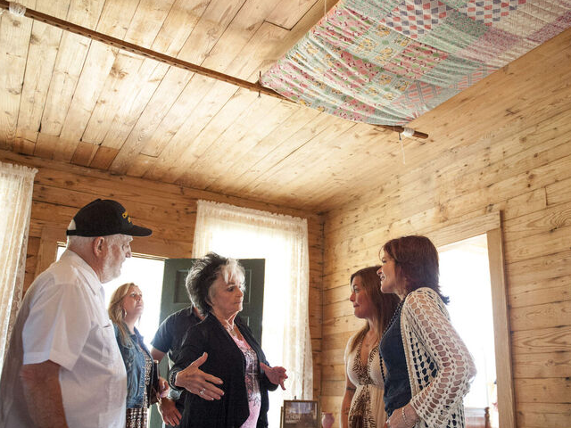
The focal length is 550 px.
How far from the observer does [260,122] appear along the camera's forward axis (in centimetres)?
399

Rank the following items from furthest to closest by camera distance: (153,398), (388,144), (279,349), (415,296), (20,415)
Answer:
1. (279,349)
2. (388,144)
3. (153,398)
4. (415,296)
5. (20,415)

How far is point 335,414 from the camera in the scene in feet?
16.5

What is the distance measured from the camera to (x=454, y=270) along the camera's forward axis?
639 centimetres

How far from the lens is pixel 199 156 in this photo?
462 cm

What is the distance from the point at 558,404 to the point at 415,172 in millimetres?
2204

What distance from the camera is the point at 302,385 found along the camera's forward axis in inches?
203

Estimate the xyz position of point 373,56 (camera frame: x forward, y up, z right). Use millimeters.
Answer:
(2436, 697, 390)

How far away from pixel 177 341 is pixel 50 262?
2.15 m

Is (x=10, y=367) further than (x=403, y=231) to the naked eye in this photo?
No

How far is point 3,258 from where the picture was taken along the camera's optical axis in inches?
170

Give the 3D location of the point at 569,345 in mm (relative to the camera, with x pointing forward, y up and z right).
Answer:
(3028, -750, 1619)

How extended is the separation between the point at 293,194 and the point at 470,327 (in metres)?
2.67

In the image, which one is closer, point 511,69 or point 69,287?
point 69,287

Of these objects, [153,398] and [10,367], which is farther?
[153,398]

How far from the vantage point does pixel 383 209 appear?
4968mm

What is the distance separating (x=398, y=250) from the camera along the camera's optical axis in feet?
6.63

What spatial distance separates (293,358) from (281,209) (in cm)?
152

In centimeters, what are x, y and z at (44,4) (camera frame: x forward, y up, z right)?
(283, 103, -119)

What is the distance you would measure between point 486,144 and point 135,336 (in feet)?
8.88

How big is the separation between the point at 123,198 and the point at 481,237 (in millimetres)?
3066

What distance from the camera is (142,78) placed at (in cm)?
348

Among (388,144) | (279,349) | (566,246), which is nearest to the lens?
(566,246)
